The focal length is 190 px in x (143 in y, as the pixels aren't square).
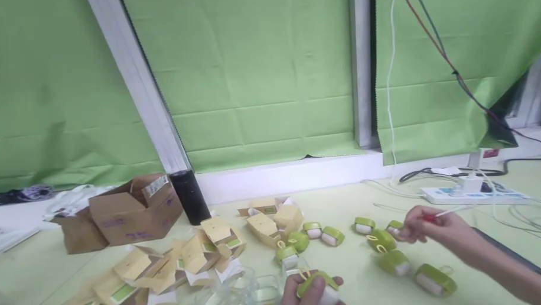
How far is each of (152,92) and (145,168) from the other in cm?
39.0

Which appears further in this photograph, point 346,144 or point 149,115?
point 346,144

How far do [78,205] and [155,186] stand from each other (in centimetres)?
22.5

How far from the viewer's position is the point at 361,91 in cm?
69.6

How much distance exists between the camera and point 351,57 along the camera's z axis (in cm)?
66.0

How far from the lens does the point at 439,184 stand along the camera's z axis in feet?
2.113

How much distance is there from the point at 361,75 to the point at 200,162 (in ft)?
2.453

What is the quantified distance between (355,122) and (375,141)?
127 mm

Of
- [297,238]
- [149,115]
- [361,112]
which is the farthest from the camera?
[361,112]

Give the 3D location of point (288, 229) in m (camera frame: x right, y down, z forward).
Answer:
(0.043, 0.248, 0.457)

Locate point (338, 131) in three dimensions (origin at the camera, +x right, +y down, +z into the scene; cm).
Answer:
(28.3, -11.4, 78.4)

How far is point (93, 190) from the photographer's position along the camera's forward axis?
0.580 meters

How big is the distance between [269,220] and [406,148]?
0.668m

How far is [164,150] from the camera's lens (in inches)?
27.35

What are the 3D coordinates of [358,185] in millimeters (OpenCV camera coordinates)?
(328, 163, 706)

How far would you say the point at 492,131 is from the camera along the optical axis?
707mm

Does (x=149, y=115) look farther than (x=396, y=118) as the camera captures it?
No

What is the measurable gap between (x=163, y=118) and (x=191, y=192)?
0.354 meters

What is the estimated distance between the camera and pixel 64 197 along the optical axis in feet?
1.818

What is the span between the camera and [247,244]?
1.584 ft

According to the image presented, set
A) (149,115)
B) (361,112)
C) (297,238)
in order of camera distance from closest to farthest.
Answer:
(297,238)
(149,115)
(361,112)

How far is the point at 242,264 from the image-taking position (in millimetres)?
424
